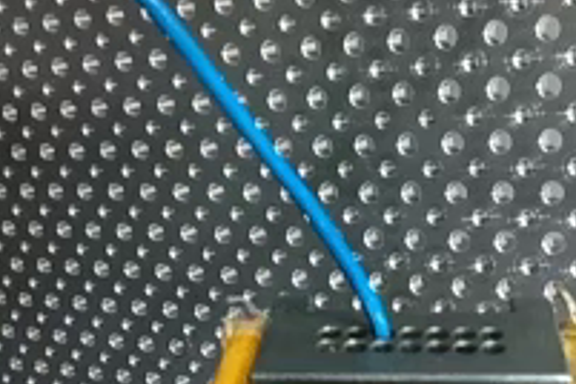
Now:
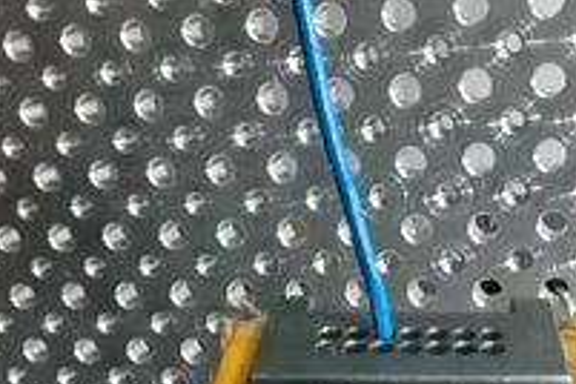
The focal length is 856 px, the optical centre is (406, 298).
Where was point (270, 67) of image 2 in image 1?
[510, 269]
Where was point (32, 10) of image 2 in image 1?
[348, 216]
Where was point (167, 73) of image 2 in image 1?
[436, 265]
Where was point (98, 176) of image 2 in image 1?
hidden
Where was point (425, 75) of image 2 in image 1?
out of view
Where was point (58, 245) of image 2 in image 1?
hidden
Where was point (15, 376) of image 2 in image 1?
out of view
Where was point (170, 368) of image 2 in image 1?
out of view
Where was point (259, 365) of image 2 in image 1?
on the gripper
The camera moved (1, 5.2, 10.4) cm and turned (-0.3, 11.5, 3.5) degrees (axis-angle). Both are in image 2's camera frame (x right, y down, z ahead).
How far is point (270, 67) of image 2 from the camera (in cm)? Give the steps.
Match in image 1: (510, 269)
Lens distortion: small
Corrected for the turn = (510, 269) rotated by (0.3, -11.5, -3.5) degrees = (336, 264)
Shift in y = 264 - 67 = 197 px
Pixels from centre = 264 - 298 = -34 px
Depth = (focal length * move down - pixels from centre * move ahead) / shift = (856 * 5.2 - (-34) * 10.4) / 197 = (4451.2 - (-353.6)) / 197 = 4804.8 / 197 = 24.4 cm
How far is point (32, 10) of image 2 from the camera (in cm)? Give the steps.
Match in image 1: (348, 216)
Lens distortion: small
Corrected for the turn = (348, 216) rotated by (0.3, -11.5, -3.5) degrees = (165, 218)
Shift in y = 218 - 10 = 208 px
Pixels from centre = 218 - 298 = -80 px
Depth = (focal length * move down - pixels from centre * move ahead) / shift = (856 * 5.2 - (-80) * 10.4) / 208 = (4451.2 - (-832)) / 208 = 5283.2 / 208 = 25.4 cm
